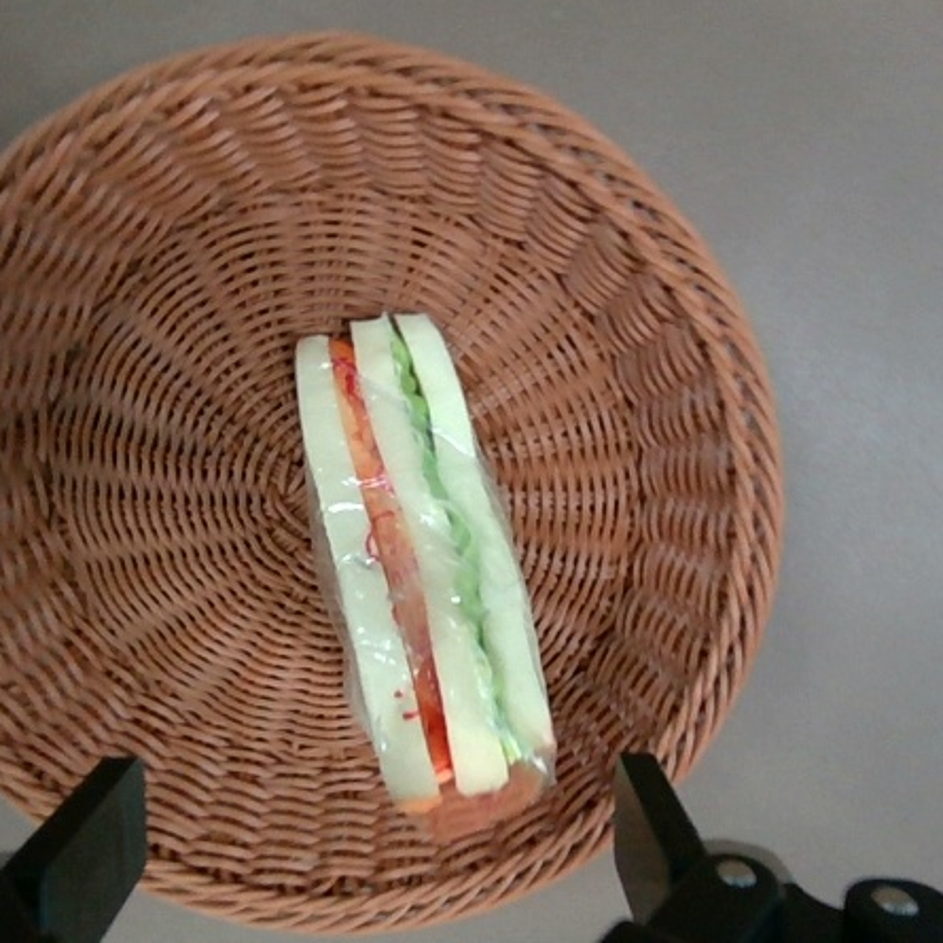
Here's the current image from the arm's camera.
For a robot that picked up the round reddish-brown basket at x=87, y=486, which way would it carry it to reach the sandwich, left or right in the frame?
Right.
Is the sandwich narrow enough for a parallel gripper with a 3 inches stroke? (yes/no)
Yes.
